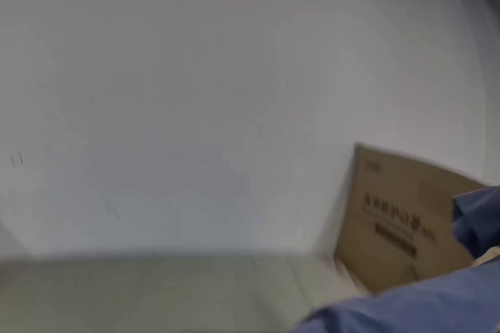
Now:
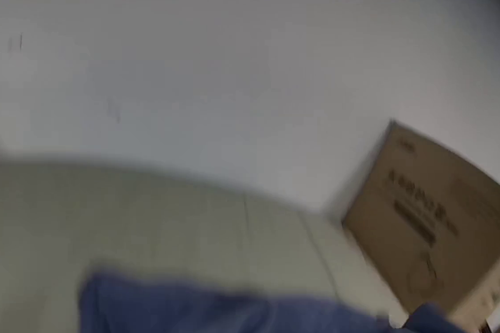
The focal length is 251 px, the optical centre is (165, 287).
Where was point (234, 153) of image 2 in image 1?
[220, 223]
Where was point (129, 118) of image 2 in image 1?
[126, 213]
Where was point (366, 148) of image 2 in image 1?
[338, 180]
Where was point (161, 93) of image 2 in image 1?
[147, 187]
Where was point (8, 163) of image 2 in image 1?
[33, 266]
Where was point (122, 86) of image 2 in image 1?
[114, 187]
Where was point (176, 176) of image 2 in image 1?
[173, 257]
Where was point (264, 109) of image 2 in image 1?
[236, 178]
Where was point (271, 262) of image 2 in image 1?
[254, 323]
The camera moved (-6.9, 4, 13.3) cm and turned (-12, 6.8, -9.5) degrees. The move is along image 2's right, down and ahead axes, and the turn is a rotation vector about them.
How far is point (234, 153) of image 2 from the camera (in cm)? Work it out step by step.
Same point in image 1: (220, 223)
Lens distortion: too large to triangulate
Estimated depth ≈ 70.1 cm
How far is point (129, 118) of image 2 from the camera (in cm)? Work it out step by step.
Same point in image 1: (126, 213)
Lens distortion: too large to triangulate
Estimated depth ≈ 62.2 cm
